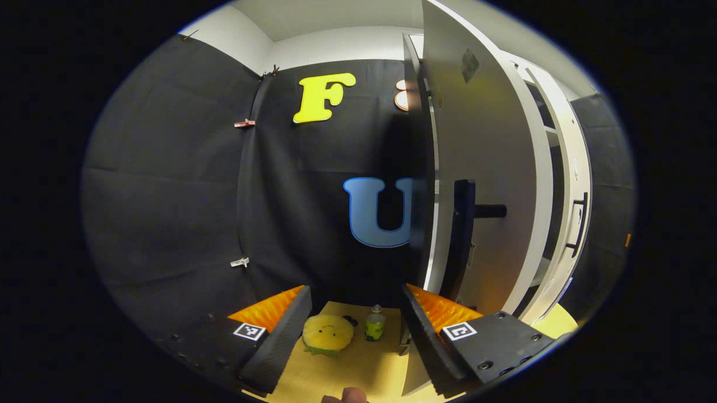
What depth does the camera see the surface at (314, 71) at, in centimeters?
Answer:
74.5
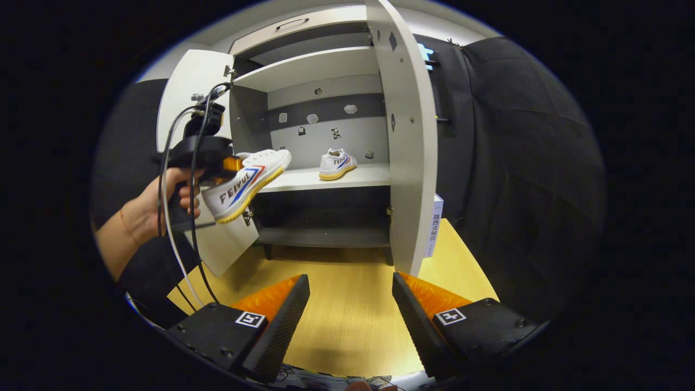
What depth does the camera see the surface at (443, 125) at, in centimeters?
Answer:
77.5
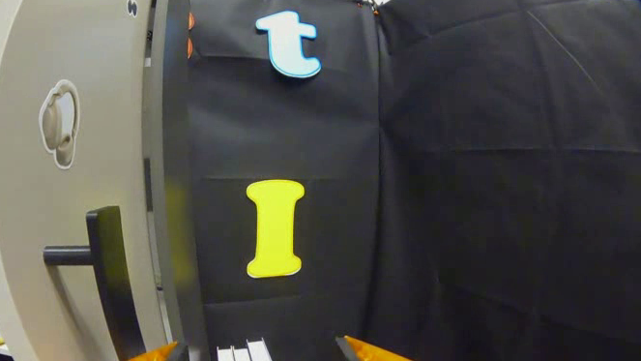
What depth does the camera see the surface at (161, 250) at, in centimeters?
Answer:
29.4
